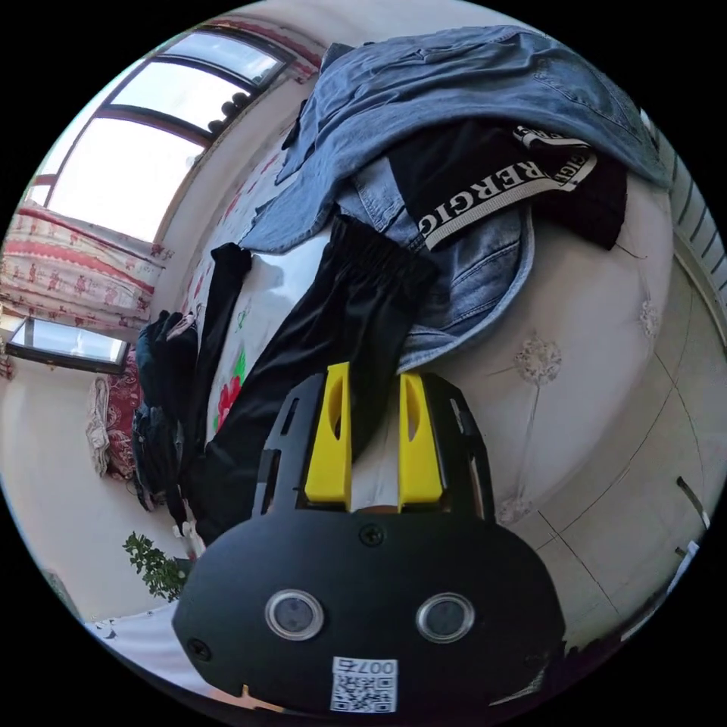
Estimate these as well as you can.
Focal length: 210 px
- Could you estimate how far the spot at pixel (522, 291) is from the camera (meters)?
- Depth: 0.139 meters.
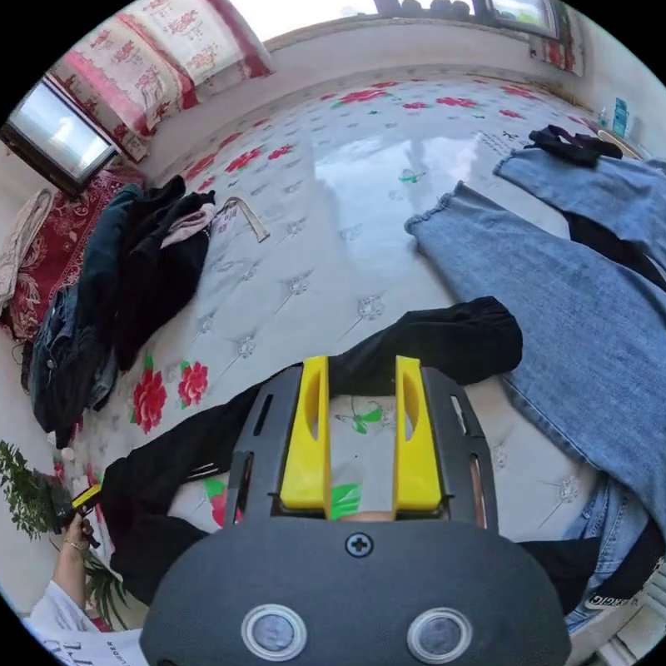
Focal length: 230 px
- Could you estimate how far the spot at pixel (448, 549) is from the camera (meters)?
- Depth: 0.034 meters.
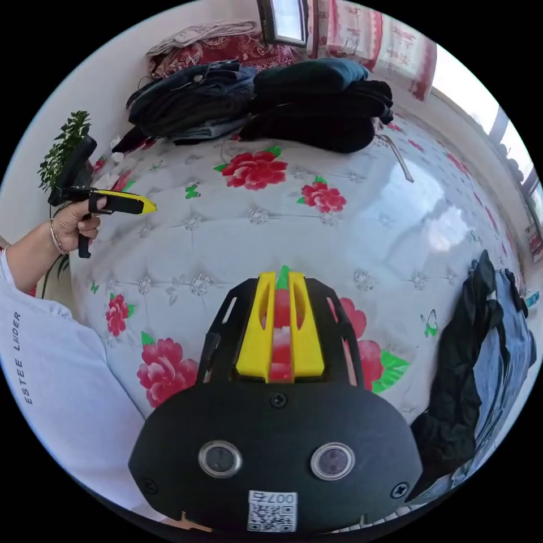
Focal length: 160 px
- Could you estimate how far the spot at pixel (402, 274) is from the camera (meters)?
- Depth: 0.228 meters.
